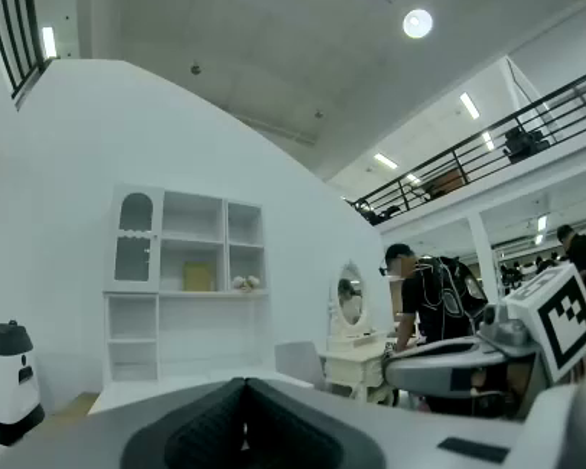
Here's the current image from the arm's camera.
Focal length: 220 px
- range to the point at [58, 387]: 0.57 m.
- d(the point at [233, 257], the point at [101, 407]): 1.15 m.
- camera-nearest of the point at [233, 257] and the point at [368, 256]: The point at [233, 257].
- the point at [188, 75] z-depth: 3.94 m.
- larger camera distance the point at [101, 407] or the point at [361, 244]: The point at [361, 244].
